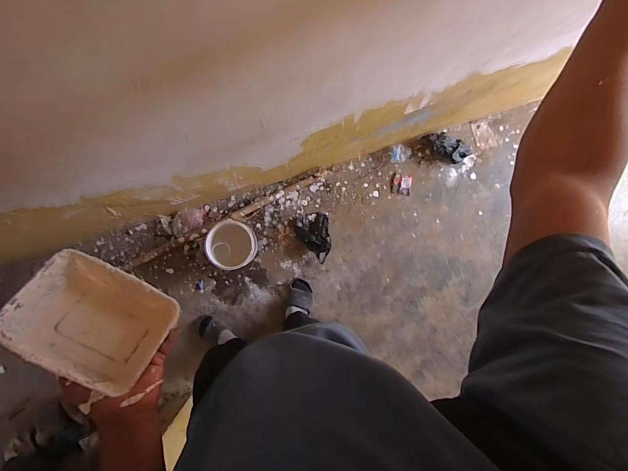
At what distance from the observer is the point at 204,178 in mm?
1052

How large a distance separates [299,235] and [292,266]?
5.44 inches

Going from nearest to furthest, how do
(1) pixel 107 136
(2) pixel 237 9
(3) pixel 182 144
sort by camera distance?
1. (2) pixel 237 9
2. (1) pixel 107 136
3. (3) pixel 182 144

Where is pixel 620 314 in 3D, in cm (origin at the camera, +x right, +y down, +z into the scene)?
(20.0, 5.2, 21.1)

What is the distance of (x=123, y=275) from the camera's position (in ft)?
1.365

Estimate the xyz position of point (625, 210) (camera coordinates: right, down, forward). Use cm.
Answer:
(138.6, -11.3, 144.8)

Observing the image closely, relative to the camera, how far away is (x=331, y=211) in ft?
4.706

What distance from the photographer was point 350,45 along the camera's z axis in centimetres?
58.6

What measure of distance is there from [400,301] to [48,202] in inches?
49.83

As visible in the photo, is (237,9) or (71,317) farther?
(237,9)

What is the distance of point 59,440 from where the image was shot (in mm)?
1184

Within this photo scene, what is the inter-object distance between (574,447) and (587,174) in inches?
10.05

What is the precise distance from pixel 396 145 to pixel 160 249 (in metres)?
1.078

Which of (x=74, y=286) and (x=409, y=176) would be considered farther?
(x=409, y=176)

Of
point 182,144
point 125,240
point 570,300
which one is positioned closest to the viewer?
point 570,300

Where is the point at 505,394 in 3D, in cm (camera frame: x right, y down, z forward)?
(11.7, 9.7, 19.8)

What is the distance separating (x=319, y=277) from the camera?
55.40 inches

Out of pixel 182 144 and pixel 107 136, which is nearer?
pixel 107 136

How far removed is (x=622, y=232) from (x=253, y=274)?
1637 millimetres

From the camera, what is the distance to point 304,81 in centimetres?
65.2

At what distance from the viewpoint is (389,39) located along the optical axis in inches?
23.66

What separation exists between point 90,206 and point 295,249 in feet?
2.444

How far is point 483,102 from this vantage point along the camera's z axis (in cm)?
126.8
